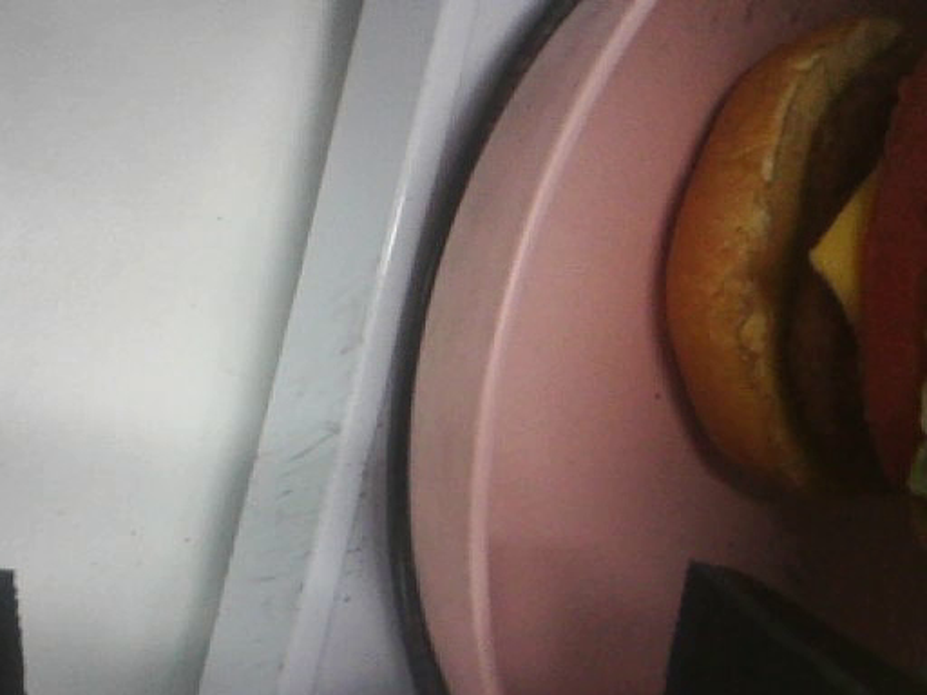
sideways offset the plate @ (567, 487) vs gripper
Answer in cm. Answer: 4.9cm right or so.
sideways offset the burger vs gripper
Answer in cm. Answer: 8.9cm right or so.
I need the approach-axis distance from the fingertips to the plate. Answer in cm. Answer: 7.5cm or so.
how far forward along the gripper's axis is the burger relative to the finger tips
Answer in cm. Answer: About 7.3cm.
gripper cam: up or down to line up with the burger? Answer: It has to go up to point at the burger.
